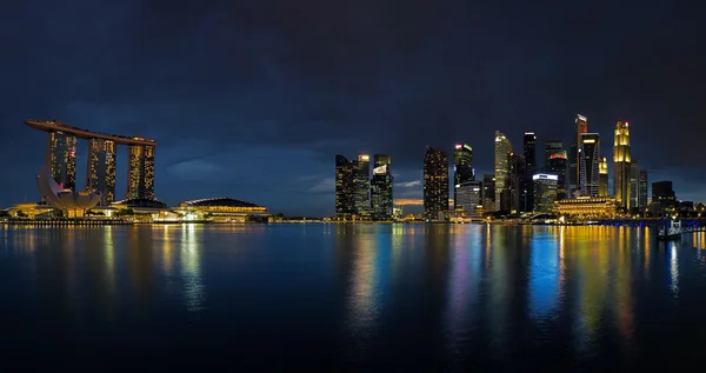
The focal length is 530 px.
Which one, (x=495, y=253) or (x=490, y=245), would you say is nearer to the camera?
(x=495, y=253)

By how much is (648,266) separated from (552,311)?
69.6ft

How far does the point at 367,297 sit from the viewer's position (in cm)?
2173

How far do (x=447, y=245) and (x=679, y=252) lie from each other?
22.0 meters

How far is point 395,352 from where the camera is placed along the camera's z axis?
44.2 ft

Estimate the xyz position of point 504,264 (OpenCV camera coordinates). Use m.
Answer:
(10.29, 5.29, 36.09)

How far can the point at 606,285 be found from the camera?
25859 mm

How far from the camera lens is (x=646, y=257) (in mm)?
44062

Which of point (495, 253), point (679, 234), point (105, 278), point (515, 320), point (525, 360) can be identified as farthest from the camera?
point (679, 234)

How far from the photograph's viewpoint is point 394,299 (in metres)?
21.2

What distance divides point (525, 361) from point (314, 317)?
297 inches

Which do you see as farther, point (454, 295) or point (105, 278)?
point (105, 278)

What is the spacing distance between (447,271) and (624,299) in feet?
35.9

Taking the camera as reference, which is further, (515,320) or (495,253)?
(495,253)

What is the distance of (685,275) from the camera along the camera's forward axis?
30.5m

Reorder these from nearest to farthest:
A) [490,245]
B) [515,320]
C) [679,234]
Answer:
[515,320]
[490,245]
[679,234]

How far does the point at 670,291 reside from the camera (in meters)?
24.6

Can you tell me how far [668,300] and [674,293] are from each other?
2.29m

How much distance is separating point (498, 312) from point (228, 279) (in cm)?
1457

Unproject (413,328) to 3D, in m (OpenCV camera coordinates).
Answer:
(1.84, 4.33, 16.12)

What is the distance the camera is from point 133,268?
3142 centimetres

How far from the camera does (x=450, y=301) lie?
68.8 ft

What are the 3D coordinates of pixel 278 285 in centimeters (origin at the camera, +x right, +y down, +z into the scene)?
(-363, 480, 2575)
